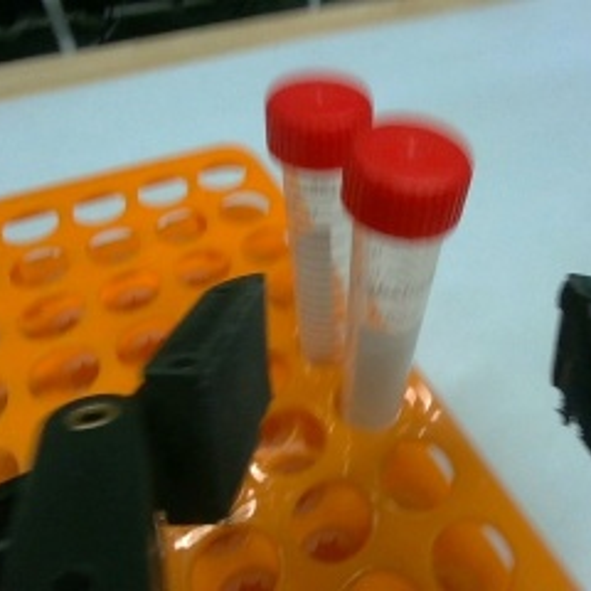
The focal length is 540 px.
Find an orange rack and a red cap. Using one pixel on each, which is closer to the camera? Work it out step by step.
Orange rack: at (50, 277), depth ~ 17.6 cm
Red cap: at (410, 166), depth ~ 8.3 cm
Comparison: 8.3 < 17.6
Closer to the camera: red cap
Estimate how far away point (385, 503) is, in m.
0.12
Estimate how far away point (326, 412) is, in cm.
13.8
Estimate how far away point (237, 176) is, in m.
0.24
